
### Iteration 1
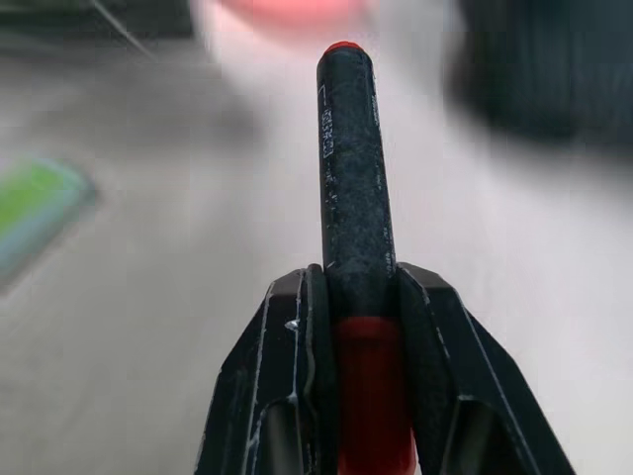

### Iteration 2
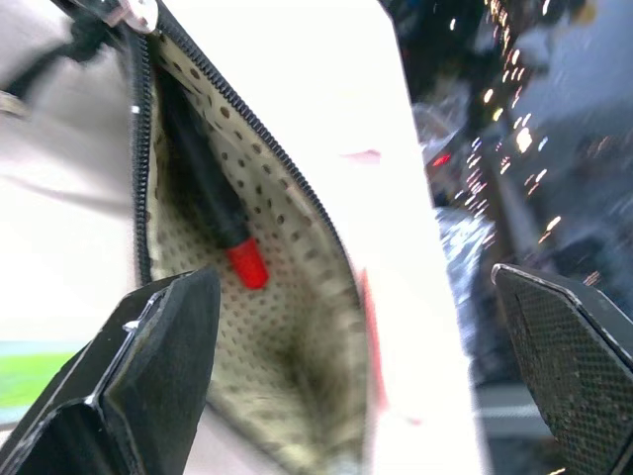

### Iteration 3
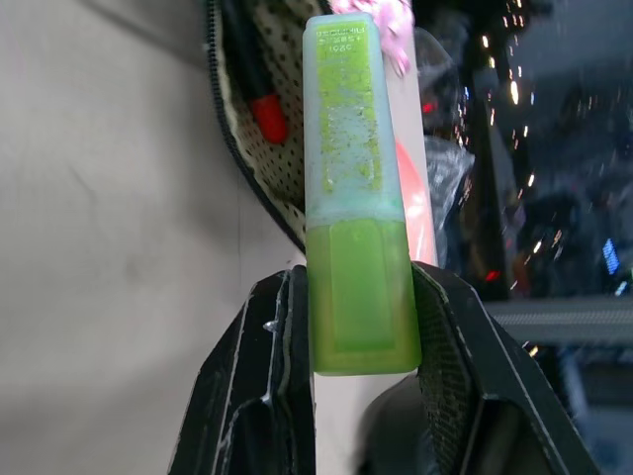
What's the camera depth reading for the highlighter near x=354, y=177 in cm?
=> 9.8 centimeters
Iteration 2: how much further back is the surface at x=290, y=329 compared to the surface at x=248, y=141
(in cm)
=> 6.6 centimeters
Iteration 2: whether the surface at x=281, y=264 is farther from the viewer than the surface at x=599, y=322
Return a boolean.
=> true
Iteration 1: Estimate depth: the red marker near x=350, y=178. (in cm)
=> 9.8 centimeters
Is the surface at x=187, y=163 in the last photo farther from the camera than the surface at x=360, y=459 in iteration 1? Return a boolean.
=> true
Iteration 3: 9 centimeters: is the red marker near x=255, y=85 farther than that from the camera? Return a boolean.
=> true
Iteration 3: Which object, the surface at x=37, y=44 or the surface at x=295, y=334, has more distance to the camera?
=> the surface at x=37, y=44
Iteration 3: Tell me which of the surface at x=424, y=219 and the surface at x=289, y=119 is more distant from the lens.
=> the surface at x=424, y=219
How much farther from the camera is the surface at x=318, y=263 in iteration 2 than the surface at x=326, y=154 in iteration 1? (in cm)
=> 7.0 centimeters
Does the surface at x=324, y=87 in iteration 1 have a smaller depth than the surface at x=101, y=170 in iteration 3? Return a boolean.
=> true
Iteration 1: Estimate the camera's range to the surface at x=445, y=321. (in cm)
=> 6.6 centimeters
